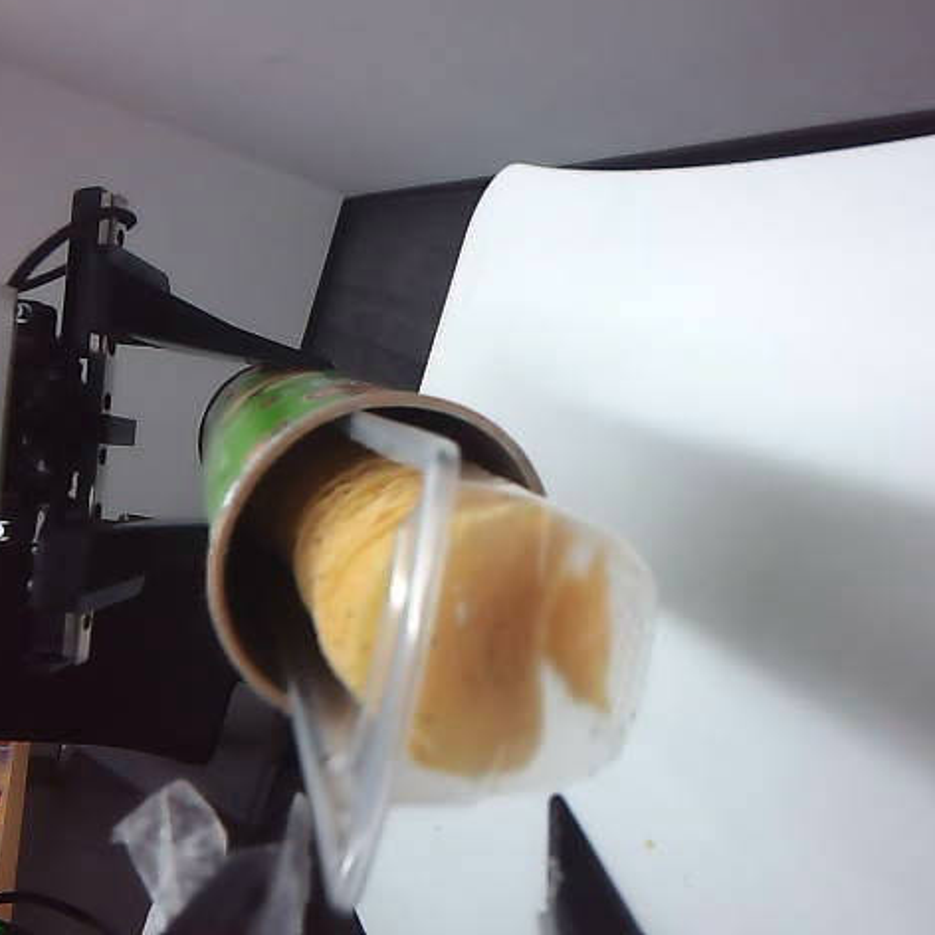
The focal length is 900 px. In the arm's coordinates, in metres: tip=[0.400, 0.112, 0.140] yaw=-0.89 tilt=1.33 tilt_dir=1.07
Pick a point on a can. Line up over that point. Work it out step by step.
Can: pixel (244, 597)
Where the gripper would land: right of the image
Gap right in the image ≈ -0.083 m
Gap up in the image ≈ 0.053 m
Image right, in the arm's axes = (cos(yaw), sin(yaw)) = (cos(-0.89), sin(-0.89)) = (0.629, -0.777)
Image up, in the arm's axes = (-sin(yaw), cos(yaw)) = (0.777, 0.629)
Move = gap right × image right + gap up × image up = -0.083 × (0.629, -0.777) + 0.053 × (0.777, 0.629) = (-0.011, 0.098) m
New position = tip + move = (0.400, 0.112) + (-0.011, 0.098) = (0.389, 0.210) m
Distance to move = √((-0.011)² + 0.098²) = 0.099 m
Lined up before the move (within 0.02 m)? 0.099 ≥ 0.02, so no
